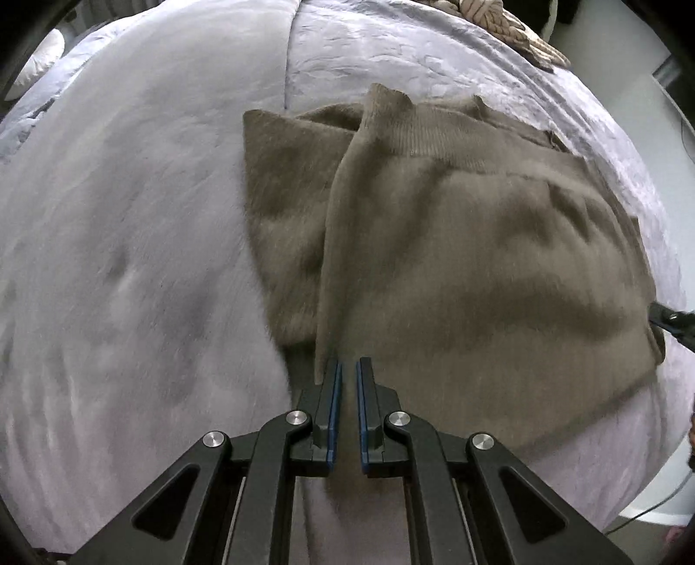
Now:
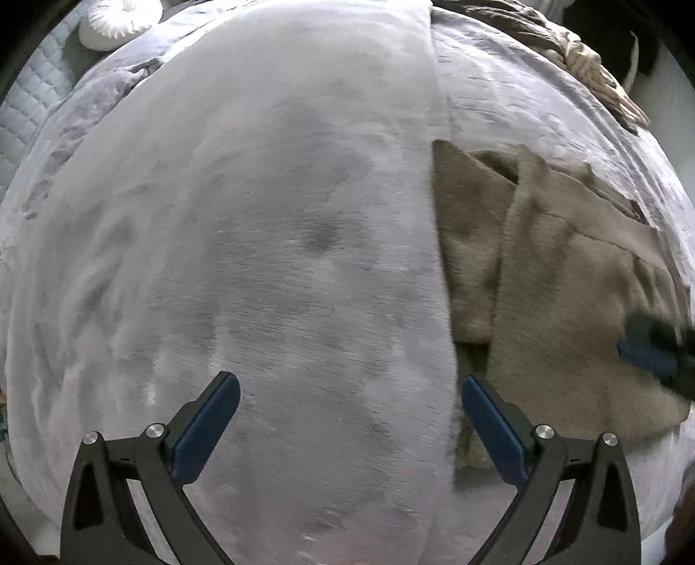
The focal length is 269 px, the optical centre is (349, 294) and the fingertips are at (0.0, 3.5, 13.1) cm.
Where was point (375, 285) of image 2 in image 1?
[172, 298]
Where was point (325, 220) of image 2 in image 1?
[122, 241]
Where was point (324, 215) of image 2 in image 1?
[122, 236]
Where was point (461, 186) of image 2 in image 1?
[271, 156]
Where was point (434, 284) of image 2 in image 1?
[242, 281]
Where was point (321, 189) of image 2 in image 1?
[121, 209]
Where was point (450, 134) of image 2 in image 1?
[283, 102]
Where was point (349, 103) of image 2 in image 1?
[163, 105]
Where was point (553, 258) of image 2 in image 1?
[414, 208]
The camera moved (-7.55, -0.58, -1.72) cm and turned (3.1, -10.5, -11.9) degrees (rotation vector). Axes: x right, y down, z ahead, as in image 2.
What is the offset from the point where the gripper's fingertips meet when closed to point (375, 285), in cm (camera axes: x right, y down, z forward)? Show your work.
Same point in image 1: (172, 298)
Lens distortion: too large to triangulate
Estimated depth ~ 14.9 cm
Right of the camera = (x - centre x) * depth / focal length = (375 - 349) * 14.9 / 269 = 1.4 cm
Down from the camera = (y - centre y) * depth / focal length = (285 - 294) * 14.9 / 269 = -0.5 cm
From the fingertips = (right, down, depth) - fingertips = (1.4, -0.5, 14.9) - (0.0, 3.5, 13.1) = (1.4, -4.0, 1.8) cm
Between the fingers? no
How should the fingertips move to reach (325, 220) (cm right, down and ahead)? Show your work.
Same point in image 1: (122, 241)
Lens distortion: too large to triangulate
Estimated depth ~ 15.7 cm
Right of the camera ~ -1.4 cm
Down from the camera ~ -4.5 cm
From the fingertips = (right, down, depth) - fingertips = (-1.4, -4.5, 15.7) - (0.0, 3.5, 13.1) = (-1.4, -8.0, 2.6) cm
Between the fingers? no
